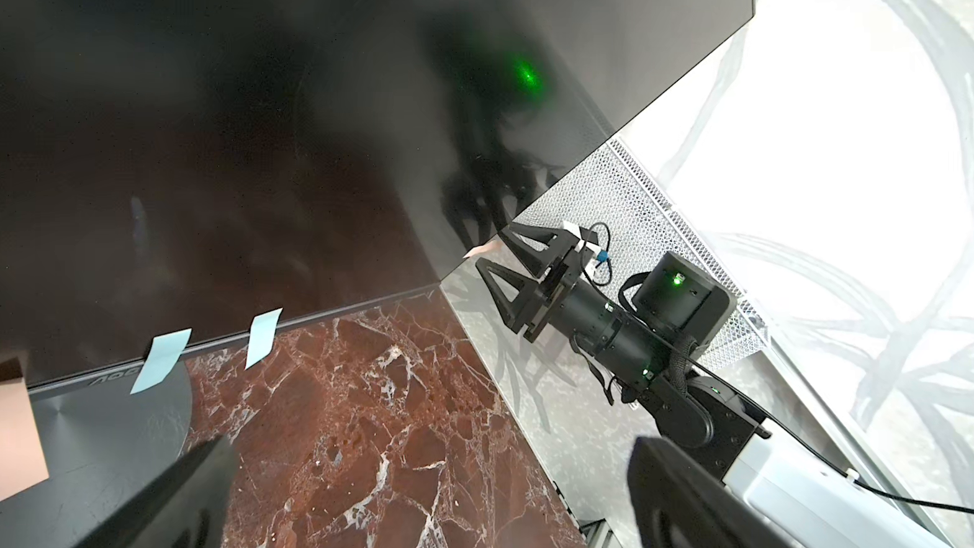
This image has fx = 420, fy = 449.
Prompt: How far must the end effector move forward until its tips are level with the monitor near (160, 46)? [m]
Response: 0.049

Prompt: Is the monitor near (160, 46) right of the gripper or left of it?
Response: left

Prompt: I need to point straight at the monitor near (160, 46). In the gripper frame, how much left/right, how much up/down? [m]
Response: left: 0.067, up: 0.078

